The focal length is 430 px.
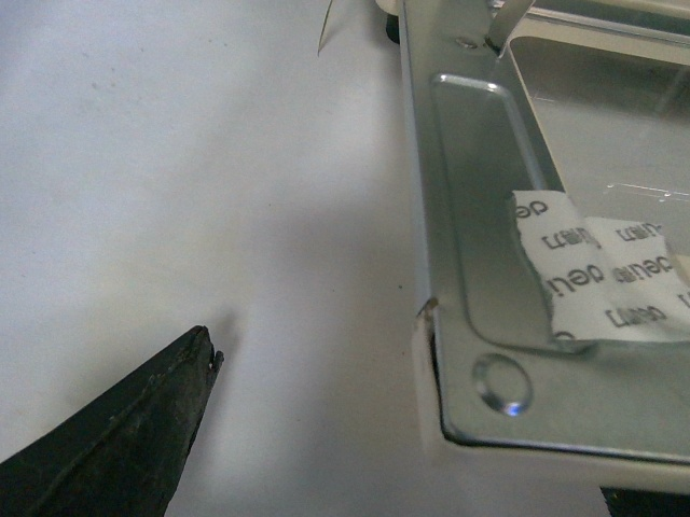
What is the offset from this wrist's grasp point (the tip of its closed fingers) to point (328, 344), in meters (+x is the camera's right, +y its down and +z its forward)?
(-0.015, 0.005, 0.026)

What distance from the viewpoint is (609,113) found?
0.204 meters

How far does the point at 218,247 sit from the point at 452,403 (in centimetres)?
10.0

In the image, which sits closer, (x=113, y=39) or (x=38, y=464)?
(x=38, y=464)

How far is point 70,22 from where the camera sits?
0.183 meters

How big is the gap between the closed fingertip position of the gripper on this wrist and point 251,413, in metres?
0.043

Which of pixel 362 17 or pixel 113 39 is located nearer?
pixel 113 39

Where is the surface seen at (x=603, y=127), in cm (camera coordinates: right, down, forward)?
(12.1, -6.4, 19.9)

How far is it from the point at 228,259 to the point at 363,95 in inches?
3.94

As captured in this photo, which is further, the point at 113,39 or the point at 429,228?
the point at 113,39

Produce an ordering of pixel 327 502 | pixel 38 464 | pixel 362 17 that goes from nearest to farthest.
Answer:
1. pixel 38 464
2. pixel 327 502
3. pixel 362 17

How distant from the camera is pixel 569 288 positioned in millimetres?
71

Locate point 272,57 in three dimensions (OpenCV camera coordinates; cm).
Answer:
(-3.2, -9.3, 19.2)

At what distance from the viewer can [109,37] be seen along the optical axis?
18.3 centimetres

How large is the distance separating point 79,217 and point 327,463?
0.354 feet

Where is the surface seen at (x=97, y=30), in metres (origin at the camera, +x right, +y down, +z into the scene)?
(-0.106, -0.101, 0.183)

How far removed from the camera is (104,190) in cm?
14.4

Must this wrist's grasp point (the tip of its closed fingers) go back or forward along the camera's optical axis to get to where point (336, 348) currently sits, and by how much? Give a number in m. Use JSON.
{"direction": "forward", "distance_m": 0.026}

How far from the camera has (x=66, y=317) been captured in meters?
0.120

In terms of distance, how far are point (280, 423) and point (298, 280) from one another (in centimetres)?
4.4

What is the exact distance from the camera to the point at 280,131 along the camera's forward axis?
17.0cm

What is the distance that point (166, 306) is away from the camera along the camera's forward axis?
126mm

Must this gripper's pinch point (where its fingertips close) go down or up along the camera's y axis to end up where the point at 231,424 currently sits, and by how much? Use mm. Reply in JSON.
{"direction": "down", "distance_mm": 24}

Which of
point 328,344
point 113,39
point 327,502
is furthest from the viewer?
point 113,39

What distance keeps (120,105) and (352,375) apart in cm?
13.5

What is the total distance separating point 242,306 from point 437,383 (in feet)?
0.266

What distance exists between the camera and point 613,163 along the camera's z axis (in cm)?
18.9
